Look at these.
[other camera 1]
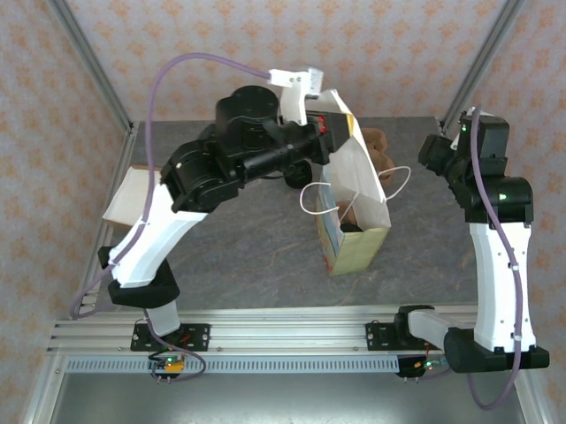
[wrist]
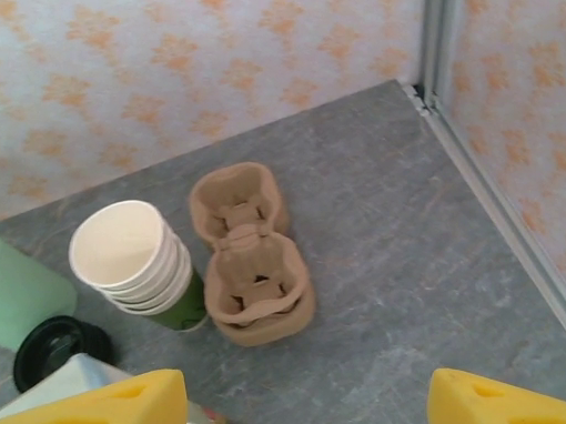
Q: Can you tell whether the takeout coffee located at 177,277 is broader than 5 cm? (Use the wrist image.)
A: yes
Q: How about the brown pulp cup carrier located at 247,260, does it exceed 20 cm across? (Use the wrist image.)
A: no
